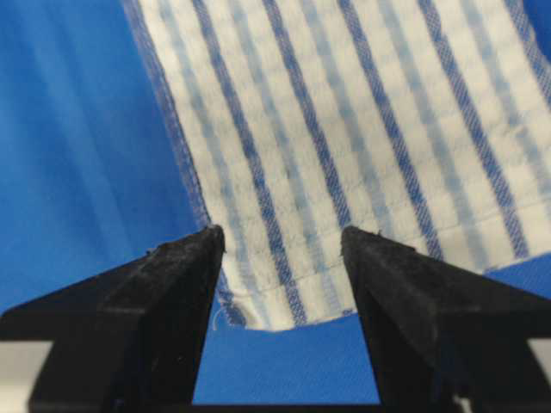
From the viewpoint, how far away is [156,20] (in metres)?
0.227

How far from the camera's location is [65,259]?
236 mm

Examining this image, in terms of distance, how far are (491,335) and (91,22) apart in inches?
8.26

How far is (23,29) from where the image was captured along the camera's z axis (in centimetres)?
23.8

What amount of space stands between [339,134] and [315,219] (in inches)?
1.32

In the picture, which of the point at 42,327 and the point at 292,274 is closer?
the point at 42,327

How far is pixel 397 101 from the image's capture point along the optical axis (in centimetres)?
20.7

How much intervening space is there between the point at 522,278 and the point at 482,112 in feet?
0.202

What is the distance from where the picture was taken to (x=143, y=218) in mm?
228

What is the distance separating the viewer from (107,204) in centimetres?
23.2

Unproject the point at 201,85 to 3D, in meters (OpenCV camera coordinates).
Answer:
(-0.028, -0.051, 0.223)

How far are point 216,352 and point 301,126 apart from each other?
9.5 centimetres

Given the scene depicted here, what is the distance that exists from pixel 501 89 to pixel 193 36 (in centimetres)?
11.9

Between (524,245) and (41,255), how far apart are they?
0.192 meters

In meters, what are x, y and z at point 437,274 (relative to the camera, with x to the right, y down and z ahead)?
(0.031, 0.011, 0.103)

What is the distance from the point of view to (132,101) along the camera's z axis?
0.229 meters

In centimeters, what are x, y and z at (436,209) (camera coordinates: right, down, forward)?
(6.0, -0.2, 20.5)

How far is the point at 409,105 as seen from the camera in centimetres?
20.6

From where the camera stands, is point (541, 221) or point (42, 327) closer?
point (42, 327)

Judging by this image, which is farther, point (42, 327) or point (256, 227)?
point (256, 227)

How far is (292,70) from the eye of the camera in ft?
0.709
